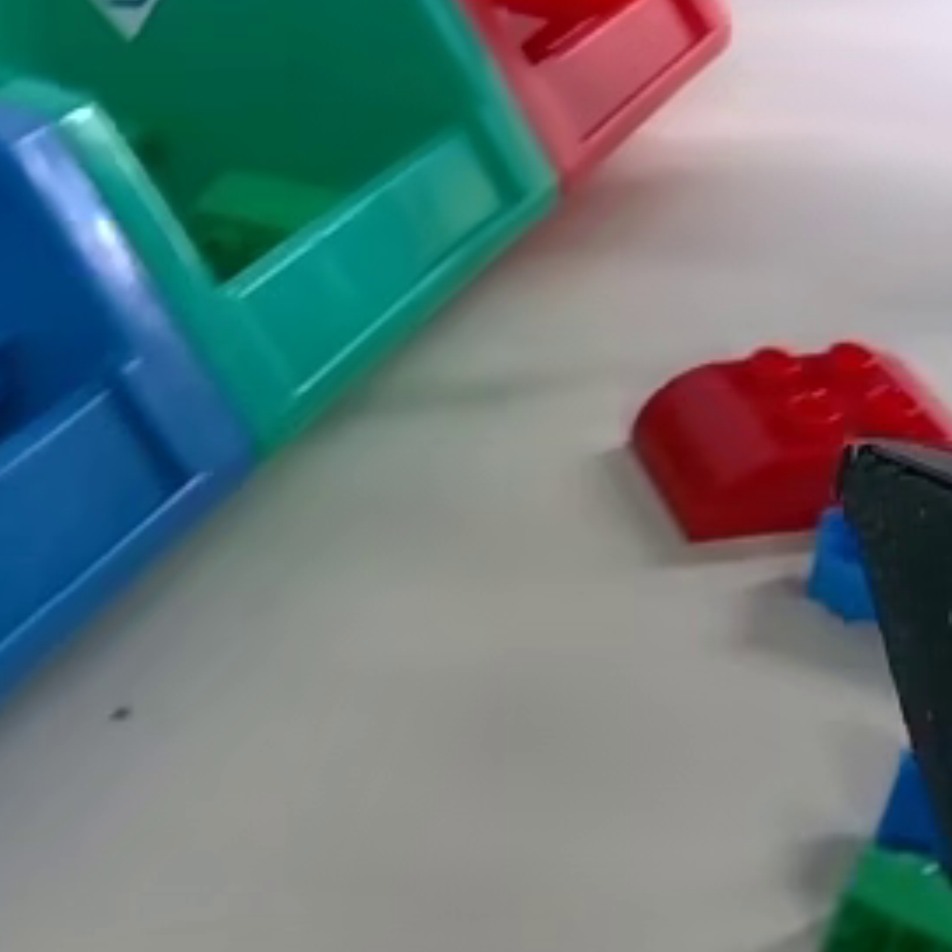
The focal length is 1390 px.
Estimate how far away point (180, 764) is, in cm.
21.6
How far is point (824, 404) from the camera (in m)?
0.260
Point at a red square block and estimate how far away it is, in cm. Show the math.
Location: (740, 439)
Edge pixels: (658, 488), (916, 381)
Apparent span = √((916 − 658)² + (488 − 381)²) = 279 px
Physical span ≈ 5.4 cm
Depth = focal length × physical span / apparent span = 1390 × 5.4 / 279 = 26.9 cm
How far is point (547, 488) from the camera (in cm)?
27.4
